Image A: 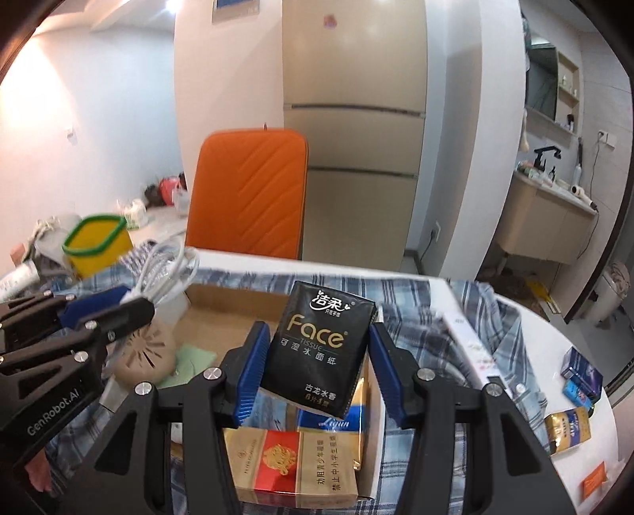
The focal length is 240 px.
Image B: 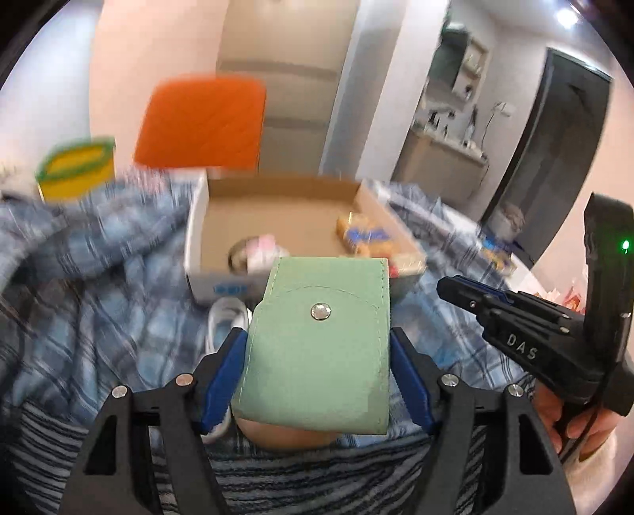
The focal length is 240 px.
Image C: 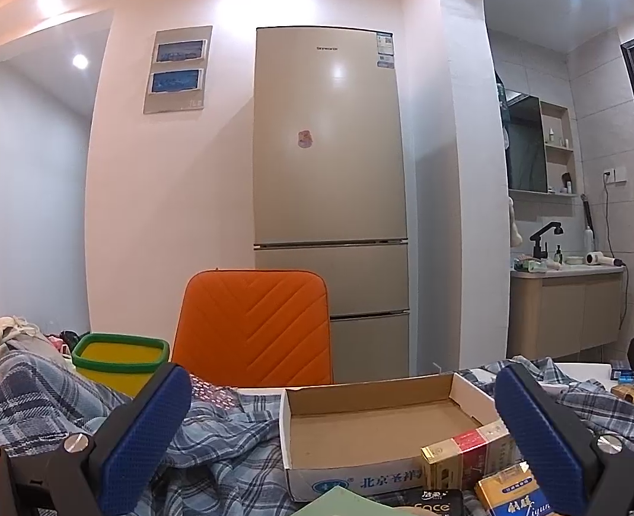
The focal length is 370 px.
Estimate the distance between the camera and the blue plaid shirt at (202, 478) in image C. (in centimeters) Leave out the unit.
29.4
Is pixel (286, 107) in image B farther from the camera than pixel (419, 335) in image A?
Yes.
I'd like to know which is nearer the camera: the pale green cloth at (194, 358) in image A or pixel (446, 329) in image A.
pale green cloth at (194, 358) in image A
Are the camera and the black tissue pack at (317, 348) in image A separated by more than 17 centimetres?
No.
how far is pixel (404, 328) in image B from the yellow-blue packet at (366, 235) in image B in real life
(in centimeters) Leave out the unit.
12.4
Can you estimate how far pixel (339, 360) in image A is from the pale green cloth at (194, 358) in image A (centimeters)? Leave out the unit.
16.1
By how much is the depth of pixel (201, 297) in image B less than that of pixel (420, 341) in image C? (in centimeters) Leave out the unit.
158.1
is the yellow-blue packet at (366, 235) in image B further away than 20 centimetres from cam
Yes.
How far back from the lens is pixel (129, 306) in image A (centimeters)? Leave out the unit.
11.9
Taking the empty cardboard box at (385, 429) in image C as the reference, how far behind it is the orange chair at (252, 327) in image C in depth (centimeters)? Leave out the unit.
36.4
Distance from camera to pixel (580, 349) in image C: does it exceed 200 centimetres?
No.
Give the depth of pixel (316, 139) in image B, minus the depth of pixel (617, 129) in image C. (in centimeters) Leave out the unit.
-52.6
